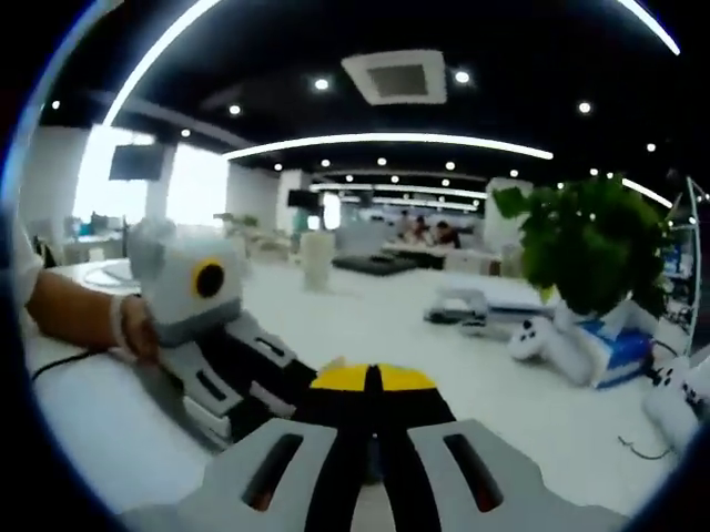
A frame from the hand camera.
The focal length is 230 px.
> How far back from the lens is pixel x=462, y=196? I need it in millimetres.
about 5424 mm
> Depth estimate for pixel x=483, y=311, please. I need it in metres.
about 0.377 m
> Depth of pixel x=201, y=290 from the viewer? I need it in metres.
about 0.119 m
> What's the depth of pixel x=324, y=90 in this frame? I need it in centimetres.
about 269.9 cm
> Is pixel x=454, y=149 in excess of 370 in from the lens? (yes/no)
no
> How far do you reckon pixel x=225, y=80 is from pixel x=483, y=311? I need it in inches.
about 151.9 in
